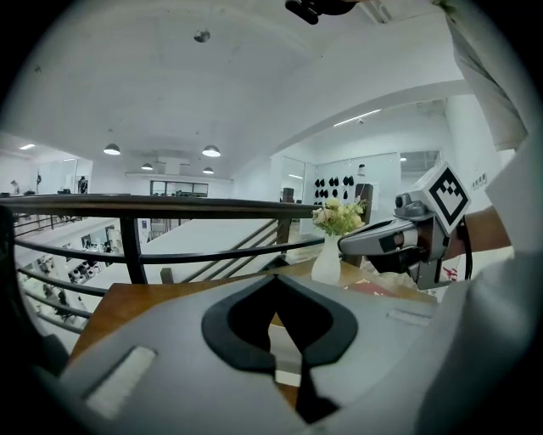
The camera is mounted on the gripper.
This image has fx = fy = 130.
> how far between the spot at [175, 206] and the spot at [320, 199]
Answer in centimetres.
393.8 centimetres
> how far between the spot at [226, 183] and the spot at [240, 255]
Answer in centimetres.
573.3 centimetres
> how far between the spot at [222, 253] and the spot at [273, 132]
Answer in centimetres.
281.0 centimetres
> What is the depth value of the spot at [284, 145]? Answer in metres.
2.398 metres
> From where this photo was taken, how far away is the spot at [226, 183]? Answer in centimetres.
567.4 centimetres
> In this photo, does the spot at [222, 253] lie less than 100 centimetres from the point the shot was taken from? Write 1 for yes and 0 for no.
1
